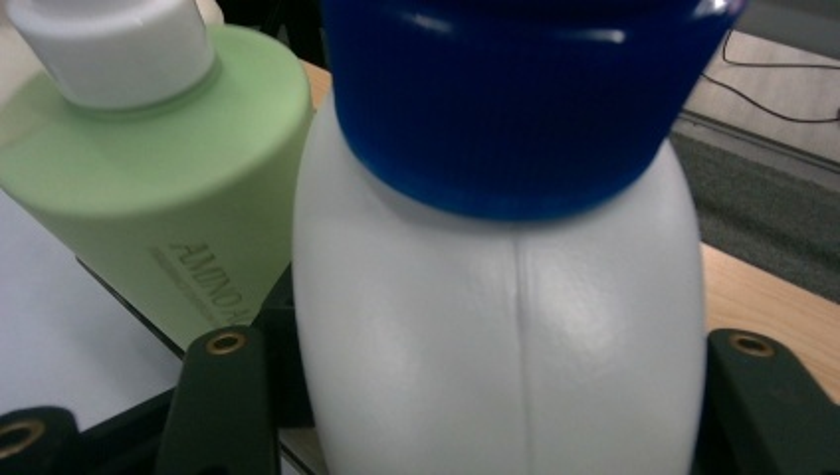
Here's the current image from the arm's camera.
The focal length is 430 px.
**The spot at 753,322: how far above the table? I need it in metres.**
It's 0.000 meters up.

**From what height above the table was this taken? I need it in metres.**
The camera is at 0.260 meters.

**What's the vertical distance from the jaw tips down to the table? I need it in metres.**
I'd estimate 0.168 meters.

